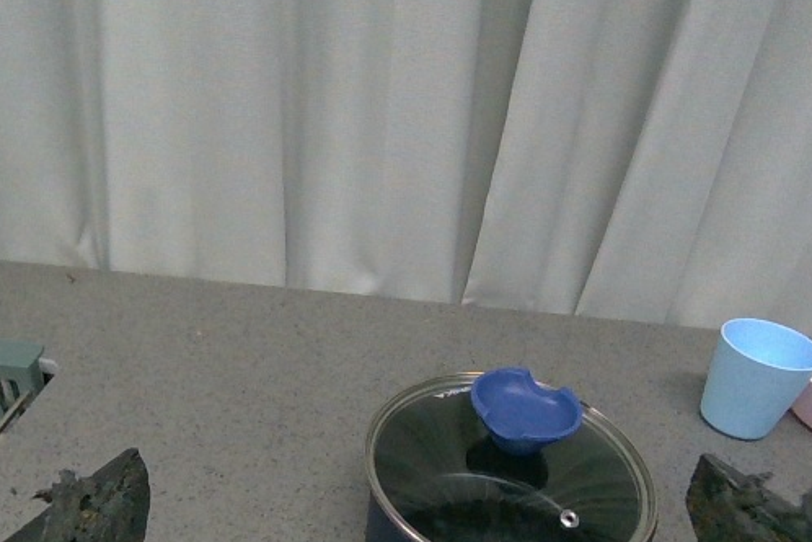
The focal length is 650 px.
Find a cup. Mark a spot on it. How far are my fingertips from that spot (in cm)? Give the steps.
Where the fingertips would meet: at (417, 473), depth ~ 10.2 cm
Cup: at (763, 364), depth ~ 51.1 cm
Forward = object depth - fingertip depth = 51.1 - 10.2 = 40.9 cm
Right of the fingertips ~ 31.6 cm
Down from the fingertips ~ -1.1 cm
Total distance = sqrt(forward**2 + right**2 + down**2) = sqrt(40.9**2 + 31.6**2 + (-1.1)**2) = 51.7 cm
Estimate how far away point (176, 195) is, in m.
0.683
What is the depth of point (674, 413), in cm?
58.6
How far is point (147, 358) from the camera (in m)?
0.606
